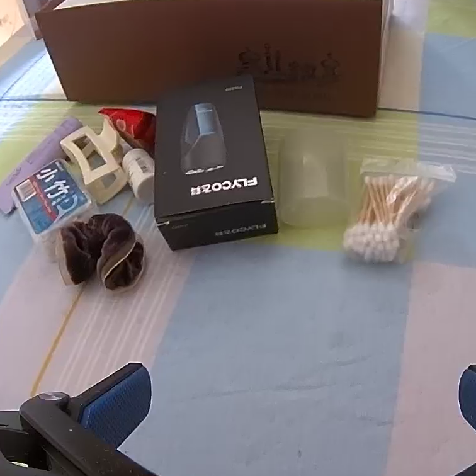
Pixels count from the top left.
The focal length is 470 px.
1. Width of the black FLYCO box @ <213, 187> please. Give it in meters.
~0.08 m
2. I want to know how far the brown box @ <294, 11> is from the camera. Give it in meters.
~0.34 m
